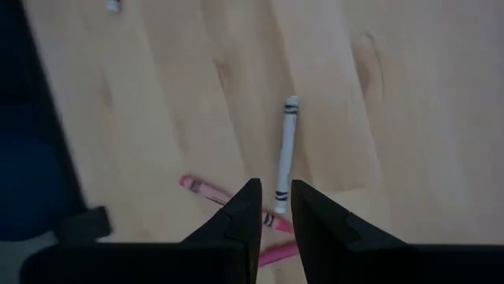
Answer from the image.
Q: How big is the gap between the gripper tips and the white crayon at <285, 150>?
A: 0.073 m
